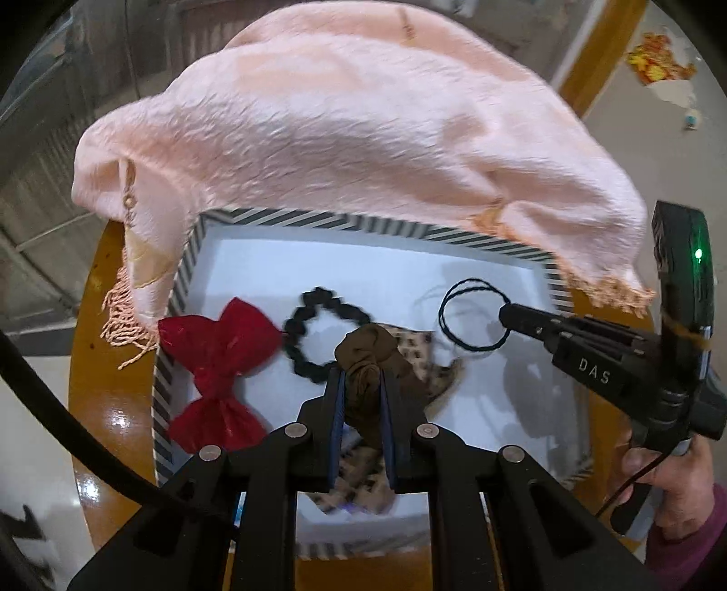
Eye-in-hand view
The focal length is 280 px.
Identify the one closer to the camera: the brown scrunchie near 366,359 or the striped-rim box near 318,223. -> the brown scrunchie
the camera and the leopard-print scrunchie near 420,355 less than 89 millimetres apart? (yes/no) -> no
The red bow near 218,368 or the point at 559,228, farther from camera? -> the point at 559,228
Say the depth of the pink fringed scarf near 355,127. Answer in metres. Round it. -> 0.17 metres
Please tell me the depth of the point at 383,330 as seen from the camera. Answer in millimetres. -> 141 millimetres
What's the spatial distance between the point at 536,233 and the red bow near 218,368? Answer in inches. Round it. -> 14 inches
